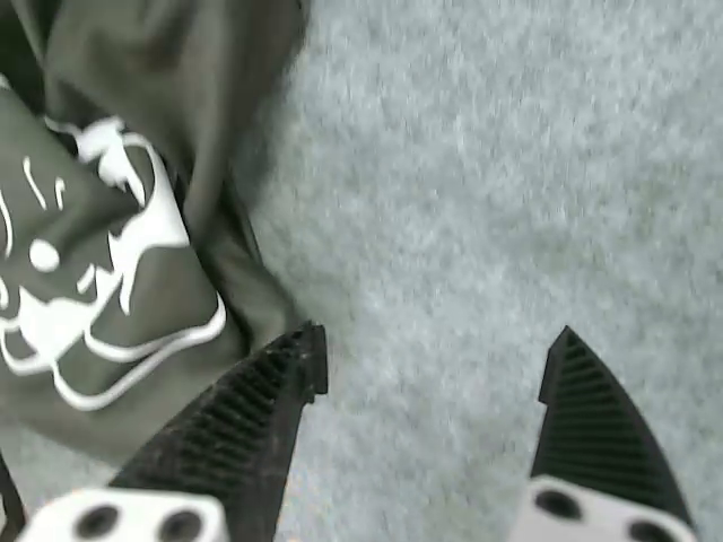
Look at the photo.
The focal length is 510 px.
Q1. Given the spot at pixel (436, 66) and the spot at pixel (432, 334), return the one closer to the camera.
A1. the spot at pixel (436, 66)

Q2. Looking at this photo, what's the depth of the spot at pixel (465, 456)? Roughly is fine.
A2. 0.25 m

Q3. camera distance: the spot at pixel (365, 50) less than the spot at pixel (452, 356)?
A3. yes

Q4. Depth of the spot at pixel (58, 146) from the viewer? Roughly is fine.
A4. 0.20 m

Q5. Based on this photo, what's the distance between the spot at pixel (684, 325) and the spot at pixel (436, 66)? Roughly is fine.
A5. 0.15 m

